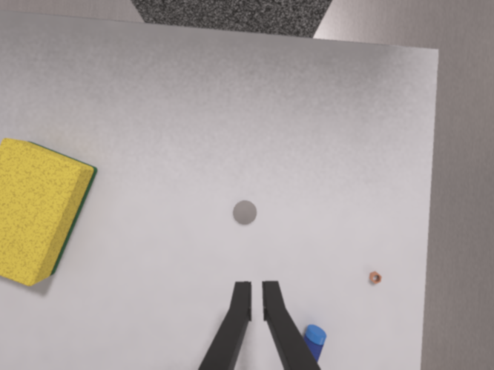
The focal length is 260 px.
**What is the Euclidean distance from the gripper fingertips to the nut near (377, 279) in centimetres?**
14.8 cm.

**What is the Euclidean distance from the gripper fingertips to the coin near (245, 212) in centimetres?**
8.7 cm.

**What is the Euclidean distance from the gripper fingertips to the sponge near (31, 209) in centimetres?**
20.1 cm.

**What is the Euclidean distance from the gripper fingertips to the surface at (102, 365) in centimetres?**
19.5 cm.

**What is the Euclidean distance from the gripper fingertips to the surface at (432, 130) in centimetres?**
23.3 cm.

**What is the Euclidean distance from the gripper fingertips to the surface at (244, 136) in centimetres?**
13.9 cm.

